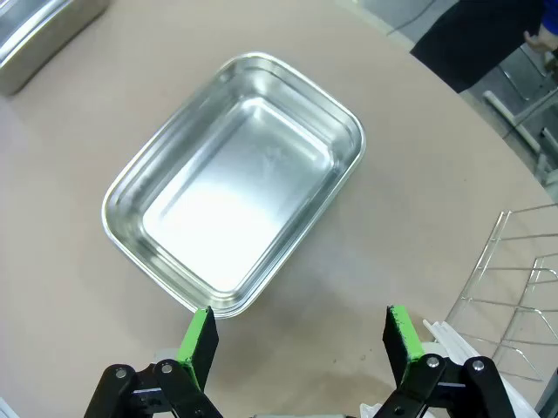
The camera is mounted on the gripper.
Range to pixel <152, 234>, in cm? Looks like 24.7 centimetres.
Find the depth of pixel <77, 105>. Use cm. The camera is 26.0 centimetres from pixel <77, 105>.
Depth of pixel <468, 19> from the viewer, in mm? 636 millimetres from the camera.
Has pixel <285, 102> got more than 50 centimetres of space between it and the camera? No.
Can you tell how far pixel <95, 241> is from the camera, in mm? 243 millimetres.
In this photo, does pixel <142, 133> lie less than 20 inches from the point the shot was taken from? Yes.
